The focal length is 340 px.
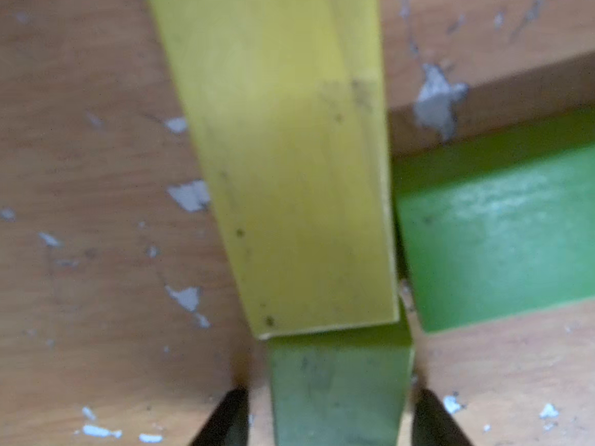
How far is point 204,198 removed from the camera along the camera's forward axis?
2.74 inches

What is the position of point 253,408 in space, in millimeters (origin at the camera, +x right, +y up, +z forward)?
(-12, -48, 98)

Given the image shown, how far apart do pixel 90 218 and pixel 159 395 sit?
51 mm

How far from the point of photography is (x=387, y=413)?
0.235 feet

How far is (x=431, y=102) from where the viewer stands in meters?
0.06

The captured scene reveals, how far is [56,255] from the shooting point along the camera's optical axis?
7.8cm

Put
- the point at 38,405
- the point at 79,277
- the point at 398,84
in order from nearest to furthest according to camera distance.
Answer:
the point at 398,84 → the point at 79,277 → the point at 38,405

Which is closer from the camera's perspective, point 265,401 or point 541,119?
point 541,119

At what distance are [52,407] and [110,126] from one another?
0.08 meters

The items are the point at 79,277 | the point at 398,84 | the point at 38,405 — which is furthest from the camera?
the point at 38,405

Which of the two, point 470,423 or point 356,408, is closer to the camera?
point 356,408

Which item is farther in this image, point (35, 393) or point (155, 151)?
point (35, 393)

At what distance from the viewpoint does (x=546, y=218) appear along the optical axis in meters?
0.05

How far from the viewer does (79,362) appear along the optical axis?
9.3 centimetres

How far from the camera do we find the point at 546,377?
0.287 feet

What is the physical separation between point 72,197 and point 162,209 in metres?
0.02

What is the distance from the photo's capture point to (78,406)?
0.331 ft

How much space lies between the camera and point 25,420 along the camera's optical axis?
0.10 meters

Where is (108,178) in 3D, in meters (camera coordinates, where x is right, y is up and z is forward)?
(-0.036, 0.008, 0.069)

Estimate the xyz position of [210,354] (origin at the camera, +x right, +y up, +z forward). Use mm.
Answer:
(-21, -31, 89)

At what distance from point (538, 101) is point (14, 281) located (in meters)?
0.11
